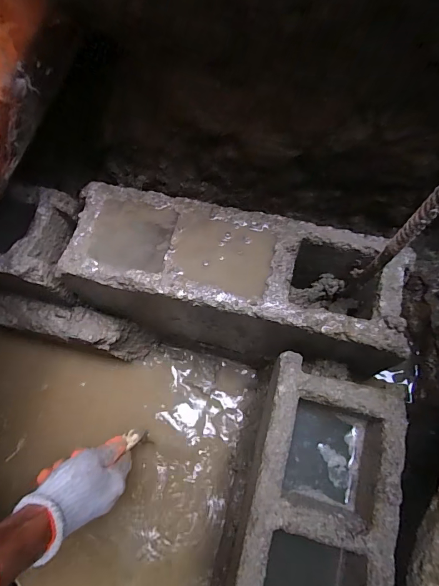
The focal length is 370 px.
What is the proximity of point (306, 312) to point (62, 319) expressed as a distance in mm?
349

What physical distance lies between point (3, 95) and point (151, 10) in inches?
5.64

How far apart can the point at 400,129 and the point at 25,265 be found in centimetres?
41.6

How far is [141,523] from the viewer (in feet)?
1.800

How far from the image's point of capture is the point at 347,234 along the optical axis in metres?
0.389

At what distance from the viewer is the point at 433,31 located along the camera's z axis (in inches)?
11.63

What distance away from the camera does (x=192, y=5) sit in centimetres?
30.8

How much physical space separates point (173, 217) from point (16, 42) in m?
0.197

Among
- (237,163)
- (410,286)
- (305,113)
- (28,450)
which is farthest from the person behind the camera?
(28,450)

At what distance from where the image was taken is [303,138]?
385 millimetres

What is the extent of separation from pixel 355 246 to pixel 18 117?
342 mm

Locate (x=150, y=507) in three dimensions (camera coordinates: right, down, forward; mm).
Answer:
(-104, 322, 555)

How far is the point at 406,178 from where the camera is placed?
396 mm

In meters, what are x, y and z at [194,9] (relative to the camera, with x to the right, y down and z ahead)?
(-0.021, -0.238, 0.311)

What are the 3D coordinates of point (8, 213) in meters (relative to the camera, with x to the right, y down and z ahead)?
(-0.266, -0.100, 0.466)

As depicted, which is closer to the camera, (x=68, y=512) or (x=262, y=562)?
(x=262, y=562)

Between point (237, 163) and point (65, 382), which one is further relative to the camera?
point (65, 382)

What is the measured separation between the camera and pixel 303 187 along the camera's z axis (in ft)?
1.463

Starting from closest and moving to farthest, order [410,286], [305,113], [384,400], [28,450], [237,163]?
[384,400]
[305,113]
[237,163]
[410,286]
[28,450]

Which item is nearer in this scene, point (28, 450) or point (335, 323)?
point (335, 323)

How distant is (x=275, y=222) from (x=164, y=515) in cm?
45.6

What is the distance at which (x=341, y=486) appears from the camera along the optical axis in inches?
14.26

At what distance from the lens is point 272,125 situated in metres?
0.386
